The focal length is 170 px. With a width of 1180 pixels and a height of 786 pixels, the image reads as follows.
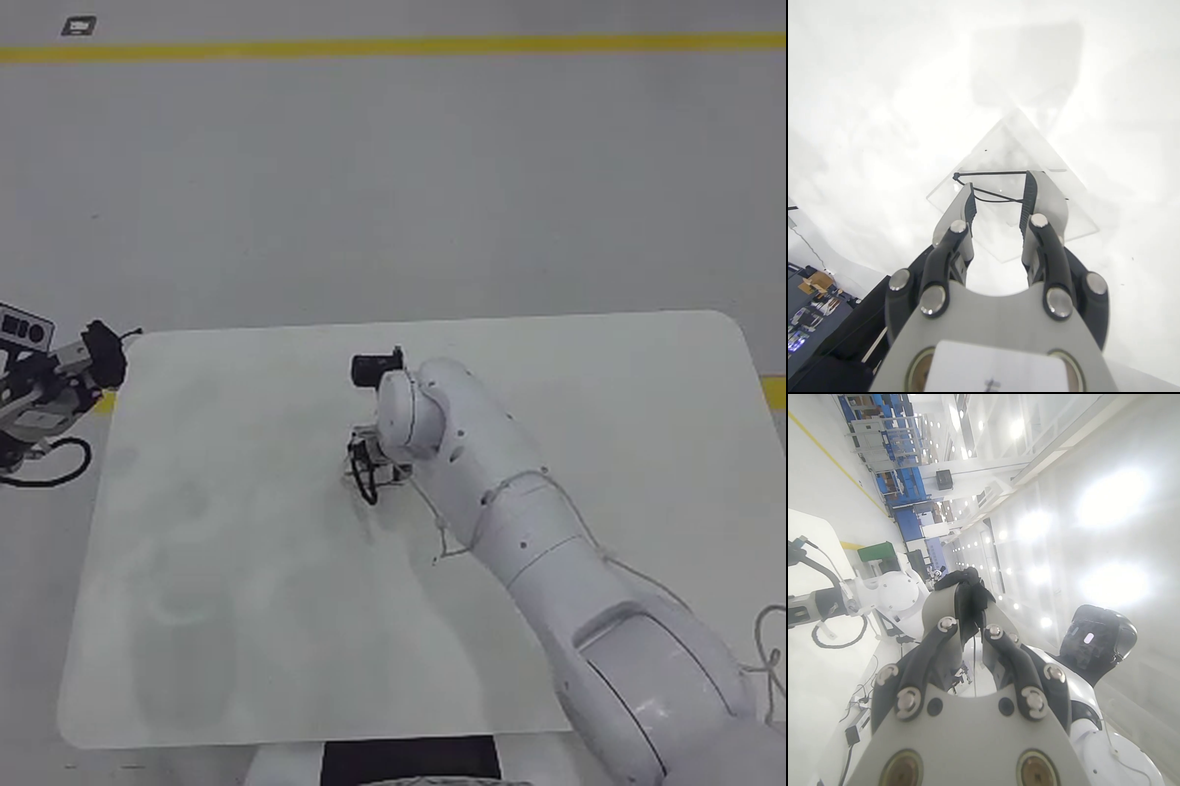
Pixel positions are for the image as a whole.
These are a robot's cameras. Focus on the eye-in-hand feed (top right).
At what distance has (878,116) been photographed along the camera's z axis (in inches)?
6.26

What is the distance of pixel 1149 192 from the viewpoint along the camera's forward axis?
11.3 centimetres

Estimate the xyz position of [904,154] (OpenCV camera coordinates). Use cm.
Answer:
(-8.2, -4.3, 17.6)

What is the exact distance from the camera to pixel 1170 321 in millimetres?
186

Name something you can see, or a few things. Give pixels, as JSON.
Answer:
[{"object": "clear plate", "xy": [1013, 141]}]

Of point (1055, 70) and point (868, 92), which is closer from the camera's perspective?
point (1055, 70)

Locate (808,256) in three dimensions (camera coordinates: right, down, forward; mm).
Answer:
(-3367, 1145, 3625)

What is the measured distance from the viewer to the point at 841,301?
4.909 metres

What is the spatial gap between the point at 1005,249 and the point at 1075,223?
93 mm

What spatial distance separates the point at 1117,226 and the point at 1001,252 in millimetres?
131

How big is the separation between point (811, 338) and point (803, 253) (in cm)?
232.3

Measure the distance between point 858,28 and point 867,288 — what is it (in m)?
4.420

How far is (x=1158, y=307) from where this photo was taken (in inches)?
7.11

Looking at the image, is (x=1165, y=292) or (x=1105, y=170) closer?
(x=1105, y=170)

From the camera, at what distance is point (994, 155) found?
0.462 feet

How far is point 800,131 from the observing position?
0.211m

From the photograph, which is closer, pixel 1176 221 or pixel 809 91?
pixel 1176 221

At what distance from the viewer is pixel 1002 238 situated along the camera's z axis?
0.202 metres
